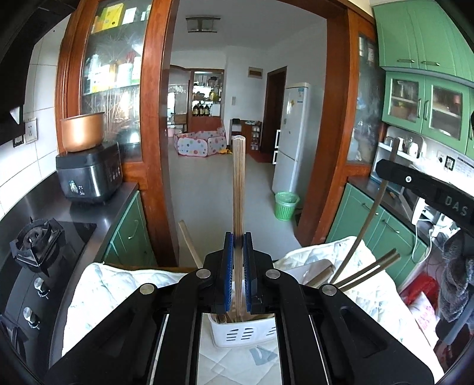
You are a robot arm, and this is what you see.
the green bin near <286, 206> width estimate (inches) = 9
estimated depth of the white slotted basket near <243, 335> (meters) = 0.20
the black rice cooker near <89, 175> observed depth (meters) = 0.53
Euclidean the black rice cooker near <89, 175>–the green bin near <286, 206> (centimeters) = 171
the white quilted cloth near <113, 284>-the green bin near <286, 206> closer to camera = white quilted cloth
